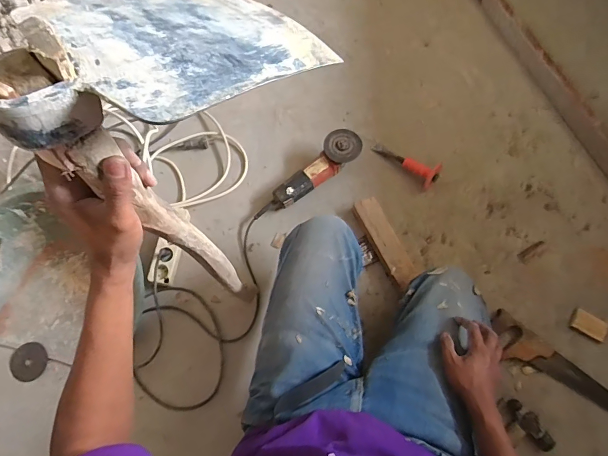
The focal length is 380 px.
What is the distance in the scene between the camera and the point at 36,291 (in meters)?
0.89

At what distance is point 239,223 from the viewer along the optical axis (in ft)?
3.31

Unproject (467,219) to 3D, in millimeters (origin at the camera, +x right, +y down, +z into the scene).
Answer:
(445, -23, 1036)

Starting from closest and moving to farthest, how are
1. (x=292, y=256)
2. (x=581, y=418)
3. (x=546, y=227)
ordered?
(x=292, y=256), (x=581, y=418), (x=546, y=227)

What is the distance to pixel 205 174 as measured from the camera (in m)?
1.06

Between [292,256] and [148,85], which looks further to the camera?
[292,256]

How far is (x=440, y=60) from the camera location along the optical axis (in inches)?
46.51

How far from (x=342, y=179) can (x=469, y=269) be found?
0.41 meters

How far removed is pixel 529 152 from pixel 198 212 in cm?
95.9

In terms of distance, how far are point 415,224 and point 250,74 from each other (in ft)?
2.65

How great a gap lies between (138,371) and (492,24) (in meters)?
1.47

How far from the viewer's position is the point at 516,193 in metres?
1.04

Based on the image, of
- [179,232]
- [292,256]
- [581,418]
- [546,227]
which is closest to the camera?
[179,232]

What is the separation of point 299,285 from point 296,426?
0.758 ft

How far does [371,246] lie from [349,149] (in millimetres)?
258

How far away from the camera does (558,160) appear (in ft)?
3.53

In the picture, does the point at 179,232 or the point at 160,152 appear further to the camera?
the point at 160,152

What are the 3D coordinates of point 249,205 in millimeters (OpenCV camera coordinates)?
(-154, -61, 1041)

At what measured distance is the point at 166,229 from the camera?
0.41 m

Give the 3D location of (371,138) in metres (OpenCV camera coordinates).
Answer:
(0.198, -0.264, 1.115)

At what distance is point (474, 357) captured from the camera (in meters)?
0.61

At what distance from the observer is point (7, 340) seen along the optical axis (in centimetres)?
88.0

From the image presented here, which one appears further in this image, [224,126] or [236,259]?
[224,126]
